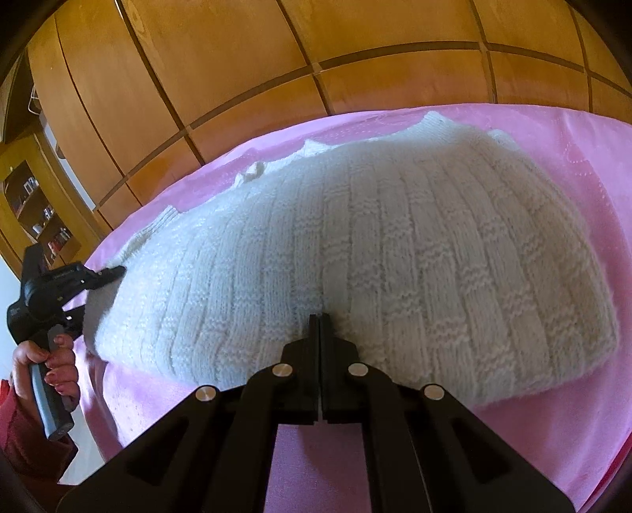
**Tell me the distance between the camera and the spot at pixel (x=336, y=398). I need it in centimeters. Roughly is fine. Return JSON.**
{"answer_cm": 7}

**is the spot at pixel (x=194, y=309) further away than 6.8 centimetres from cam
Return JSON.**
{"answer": true}

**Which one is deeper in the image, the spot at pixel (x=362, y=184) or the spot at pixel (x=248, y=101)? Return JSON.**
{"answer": "spot at pixel (x=248, y=101)"}

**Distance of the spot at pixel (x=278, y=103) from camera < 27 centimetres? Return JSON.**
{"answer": false}

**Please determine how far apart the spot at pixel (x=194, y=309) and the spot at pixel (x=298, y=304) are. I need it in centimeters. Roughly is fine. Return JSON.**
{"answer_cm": 7}

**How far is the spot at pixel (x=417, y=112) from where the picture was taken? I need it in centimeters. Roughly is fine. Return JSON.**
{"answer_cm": 34}

